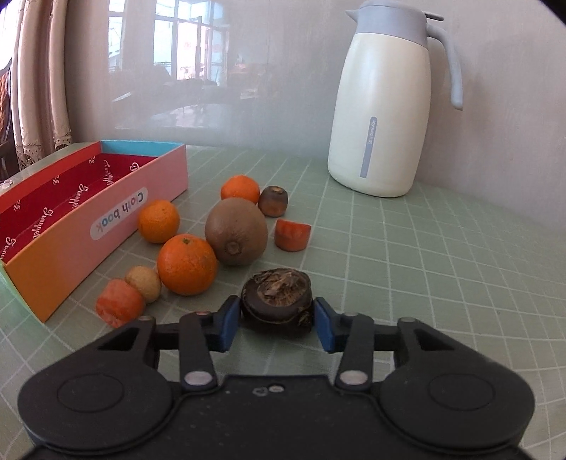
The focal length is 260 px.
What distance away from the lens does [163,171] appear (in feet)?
0.811

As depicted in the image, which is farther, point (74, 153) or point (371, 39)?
point (74, 153)

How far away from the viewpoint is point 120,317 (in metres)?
0.130

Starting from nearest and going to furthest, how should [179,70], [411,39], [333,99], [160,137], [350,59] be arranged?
[411,39], [350,59], [333,99], [179,70], [160,137]

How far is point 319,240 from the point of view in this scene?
238mm

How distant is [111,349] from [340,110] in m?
0.335

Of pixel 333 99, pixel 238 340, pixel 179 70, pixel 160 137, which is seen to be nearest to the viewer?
pixel 238 340

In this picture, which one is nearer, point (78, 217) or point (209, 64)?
point (78, 217)

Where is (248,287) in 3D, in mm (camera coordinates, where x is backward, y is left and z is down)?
(-136, 15, 25)

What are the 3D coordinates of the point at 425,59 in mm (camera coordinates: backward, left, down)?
(-223, -178, -218)

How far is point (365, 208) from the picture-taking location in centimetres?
29.2

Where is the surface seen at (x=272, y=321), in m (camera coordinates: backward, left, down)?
(-0.127, 0.002, 0.040)

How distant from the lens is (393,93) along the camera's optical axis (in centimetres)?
24.7

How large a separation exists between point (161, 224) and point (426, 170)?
16.24 inches

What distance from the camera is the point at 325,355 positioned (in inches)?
5.65

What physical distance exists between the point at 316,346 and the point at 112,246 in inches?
7.26

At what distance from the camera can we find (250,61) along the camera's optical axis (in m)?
0.382

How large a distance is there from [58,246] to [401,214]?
336mm

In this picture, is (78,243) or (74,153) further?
(74,153)

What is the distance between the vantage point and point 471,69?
270 mm

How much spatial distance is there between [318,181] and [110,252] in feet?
0.875

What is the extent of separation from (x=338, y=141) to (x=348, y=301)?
221mm

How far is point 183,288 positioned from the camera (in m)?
0.160
